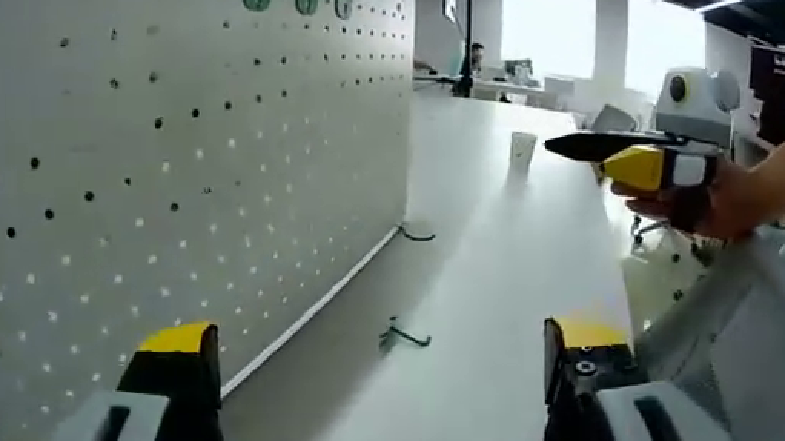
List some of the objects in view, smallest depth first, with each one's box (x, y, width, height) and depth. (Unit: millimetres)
1. white cup: [510, 131, 26, 41]; 740 mm
2. gray office chair: [588, 104, 50, 28]; 895 mm

